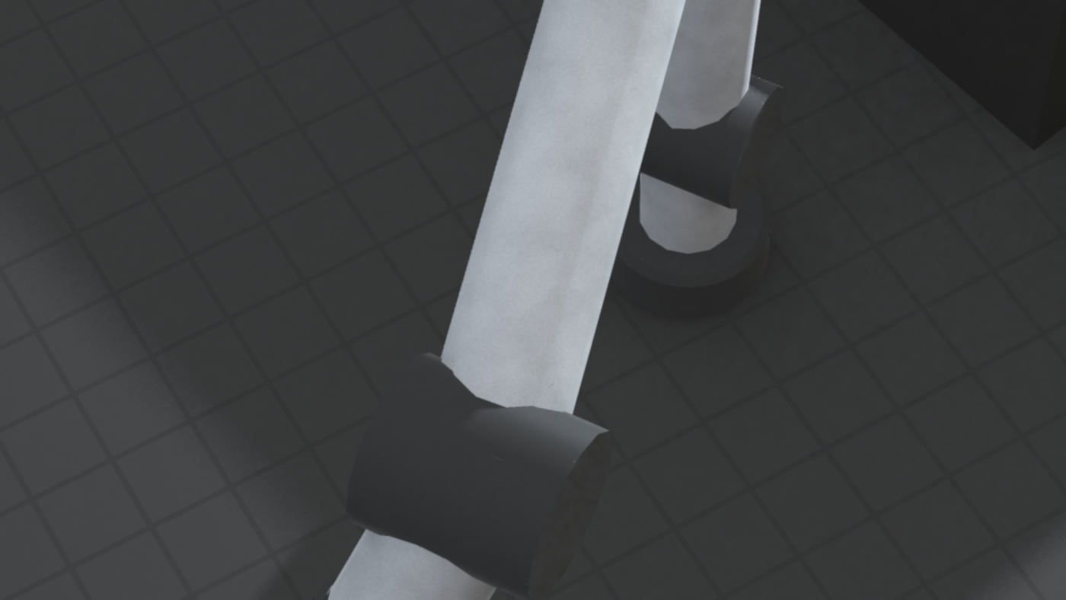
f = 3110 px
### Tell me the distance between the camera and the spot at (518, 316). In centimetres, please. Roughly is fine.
Roughly 100 cm.

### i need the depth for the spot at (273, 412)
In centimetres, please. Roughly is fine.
Roughly 147 cm.

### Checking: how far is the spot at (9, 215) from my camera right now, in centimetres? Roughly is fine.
Roughly 153 cm.

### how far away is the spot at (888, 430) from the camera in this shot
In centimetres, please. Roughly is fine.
Roughly 146 cm.

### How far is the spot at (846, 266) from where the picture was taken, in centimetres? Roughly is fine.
Roughly 151 cm.

